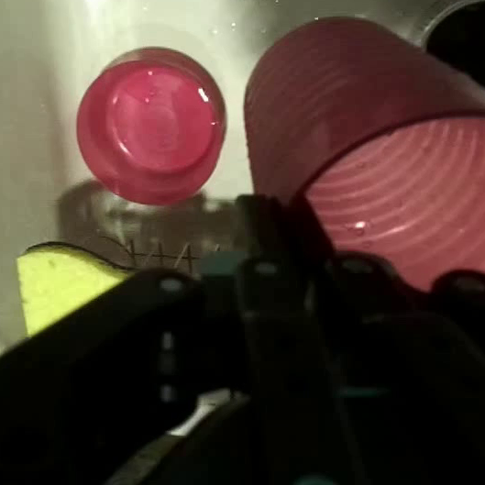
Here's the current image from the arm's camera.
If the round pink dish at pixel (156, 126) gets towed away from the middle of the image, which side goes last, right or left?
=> right
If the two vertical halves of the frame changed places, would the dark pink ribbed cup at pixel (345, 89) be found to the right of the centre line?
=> no
